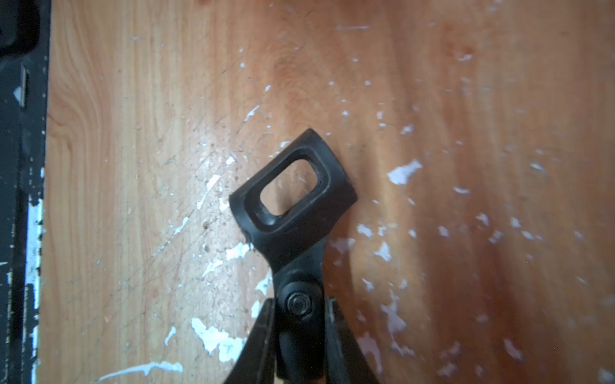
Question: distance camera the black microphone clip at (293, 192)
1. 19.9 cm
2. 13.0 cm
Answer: 2. 13.0 cm

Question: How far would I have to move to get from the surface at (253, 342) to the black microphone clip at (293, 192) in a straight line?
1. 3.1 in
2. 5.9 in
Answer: 1. 3.1 in

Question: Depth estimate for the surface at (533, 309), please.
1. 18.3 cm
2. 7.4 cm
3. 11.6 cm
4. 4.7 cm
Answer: 3. 11.6 cm

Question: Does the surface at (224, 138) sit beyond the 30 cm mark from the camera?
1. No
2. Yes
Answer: 1. No

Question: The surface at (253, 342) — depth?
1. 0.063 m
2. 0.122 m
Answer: 1. 0.063 m

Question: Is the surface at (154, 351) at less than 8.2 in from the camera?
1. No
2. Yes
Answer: 2. Yes

